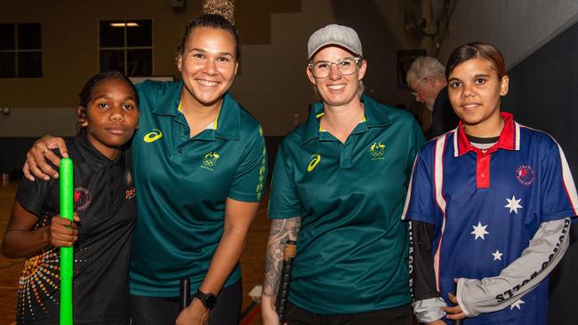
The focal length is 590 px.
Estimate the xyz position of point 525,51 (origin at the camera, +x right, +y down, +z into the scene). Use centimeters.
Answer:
(151, -71, 379)

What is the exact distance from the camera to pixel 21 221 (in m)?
1.86

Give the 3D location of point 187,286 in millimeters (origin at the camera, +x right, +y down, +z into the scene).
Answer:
(-313, 381, 1823)

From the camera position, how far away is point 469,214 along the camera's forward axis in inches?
74.3

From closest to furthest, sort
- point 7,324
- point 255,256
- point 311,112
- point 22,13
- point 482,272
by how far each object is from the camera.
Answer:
point 482,272
point 311,112
point 7,324
point 255,256
point 22,13

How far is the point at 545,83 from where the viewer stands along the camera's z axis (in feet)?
10.00

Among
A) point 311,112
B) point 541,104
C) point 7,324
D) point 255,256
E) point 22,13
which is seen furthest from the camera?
point 22,13

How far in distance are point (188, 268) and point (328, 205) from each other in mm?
582

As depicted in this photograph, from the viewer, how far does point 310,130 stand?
211 cm

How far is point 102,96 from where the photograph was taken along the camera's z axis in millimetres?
2041

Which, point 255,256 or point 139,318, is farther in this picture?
point 255,256

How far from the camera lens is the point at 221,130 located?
7.07ft

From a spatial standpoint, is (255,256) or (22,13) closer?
(255,256)

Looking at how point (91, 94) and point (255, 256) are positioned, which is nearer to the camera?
point (91, 94)

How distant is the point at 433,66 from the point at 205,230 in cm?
328

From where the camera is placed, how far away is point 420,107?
14.1m

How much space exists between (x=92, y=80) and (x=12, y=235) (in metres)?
0.60

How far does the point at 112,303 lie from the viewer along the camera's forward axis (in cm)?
199

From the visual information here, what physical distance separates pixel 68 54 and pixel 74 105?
1418 mm

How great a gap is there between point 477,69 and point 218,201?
1006mm

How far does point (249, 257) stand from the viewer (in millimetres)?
6445

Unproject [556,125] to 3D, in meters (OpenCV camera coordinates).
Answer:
(1.27, -0.18, 2.83)

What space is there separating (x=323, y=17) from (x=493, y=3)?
11225mm
